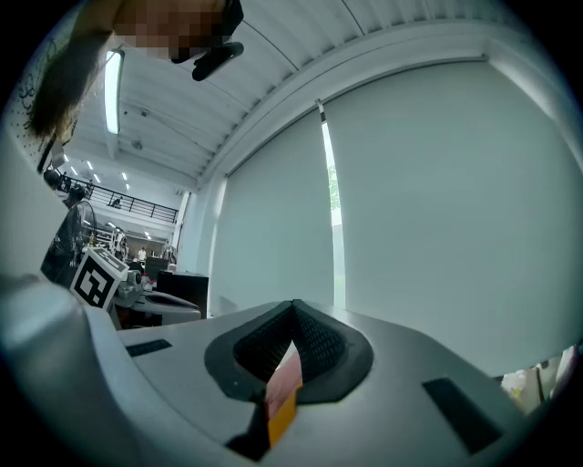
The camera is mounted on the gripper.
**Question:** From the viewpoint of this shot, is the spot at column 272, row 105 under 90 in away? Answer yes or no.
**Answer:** Yes.

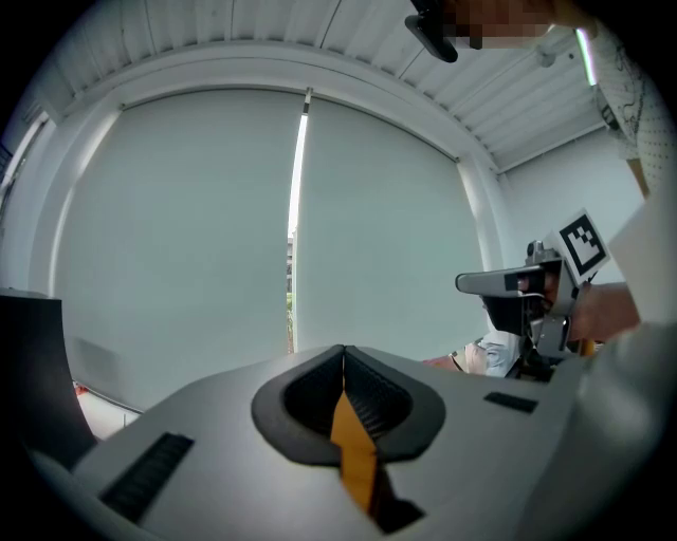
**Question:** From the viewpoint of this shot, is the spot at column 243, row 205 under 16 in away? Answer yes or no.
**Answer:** No.

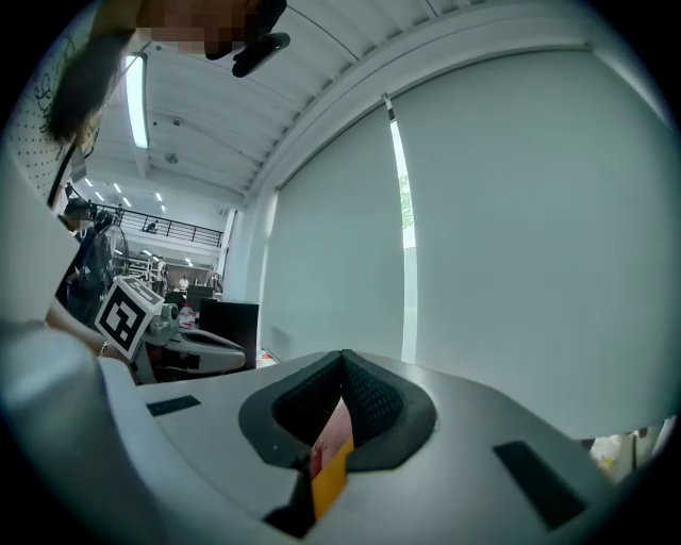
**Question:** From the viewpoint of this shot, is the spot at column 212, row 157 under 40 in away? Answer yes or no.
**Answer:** No.

